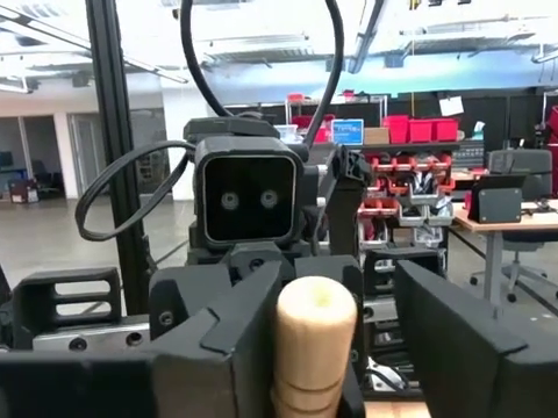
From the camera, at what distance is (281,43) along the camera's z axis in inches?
192.48

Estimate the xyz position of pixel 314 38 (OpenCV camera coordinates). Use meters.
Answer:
(0.466, -2.212, 4.842)

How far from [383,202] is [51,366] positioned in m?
2.263

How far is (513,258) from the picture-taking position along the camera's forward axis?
3152mm

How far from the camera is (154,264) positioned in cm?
64.8

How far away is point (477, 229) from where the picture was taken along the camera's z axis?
198.7 cm

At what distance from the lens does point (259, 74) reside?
17.388 ft

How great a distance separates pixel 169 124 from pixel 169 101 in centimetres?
33.3

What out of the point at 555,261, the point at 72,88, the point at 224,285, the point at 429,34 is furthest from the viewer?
the point at 72,88

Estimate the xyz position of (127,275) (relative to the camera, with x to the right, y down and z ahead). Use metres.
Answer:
(-0.251, 0.111, 0.635)

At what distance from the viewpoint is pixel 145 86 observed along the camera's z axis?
5.484 meters

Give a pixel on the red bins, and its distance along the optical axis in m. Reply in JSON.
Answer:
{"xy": [420, 128], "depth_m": 2.082}

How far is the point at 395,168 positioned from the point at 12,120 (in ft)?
19.632

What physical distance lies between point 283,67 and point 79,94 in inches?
119.39

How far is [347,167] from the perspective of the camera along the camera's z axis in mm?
488

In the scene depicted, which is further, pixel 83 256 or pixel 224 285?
pixel 83 256

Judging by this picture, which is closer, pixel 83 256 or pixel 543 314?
pixel 543 314

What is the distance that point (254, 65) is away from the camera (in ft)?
17.412
